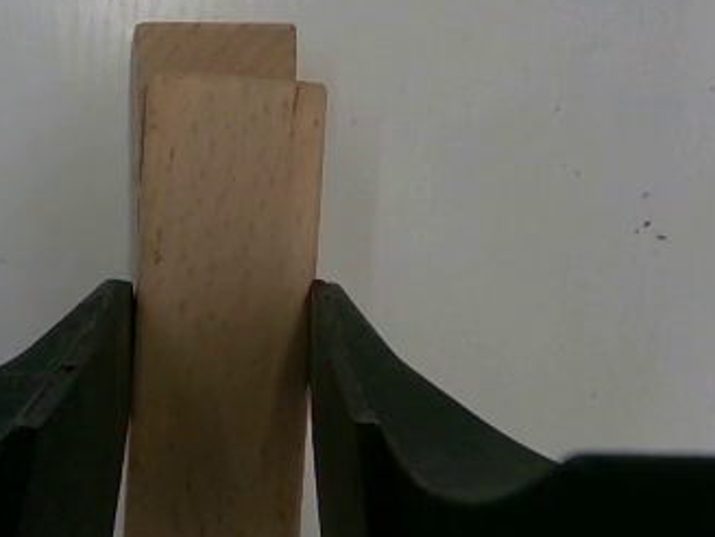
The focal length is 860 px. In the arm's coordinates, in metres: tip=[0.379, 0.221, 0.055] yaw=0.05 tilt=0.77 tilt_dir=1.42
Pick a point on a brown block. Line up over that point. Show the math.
Brown block: pixel (232, 145)
Spot straight below the gripper: (221, 302)
Offset right in the image: about 0.001 m
Offset up in the image: about 0.028 m
Image right, in the arm's axes = (cos(yaw), sin(yaw)) = (cos(0.05), sin(0.05)) = (0.999, 0.050)
Image up, in the arm's axes = (-sin(yaw), cos(yaw)) = (-0.050, 0.999)
Move = offset right * image right + offset up * image up = 0.001 * (0.999, 0.050) + 0.028 * (-0.050, 0.999) = (0.000, 0.028) m
Target = tip + move = (0.379, 0.221) + (0.000, 0.028) = (0.379, 0.249) m
Length of the move = sqrt(0.000^2 + 0.028^2) = 0.028 m
Lined up before the move (within 0.02 m)? 0.028 >= 0.02, so no
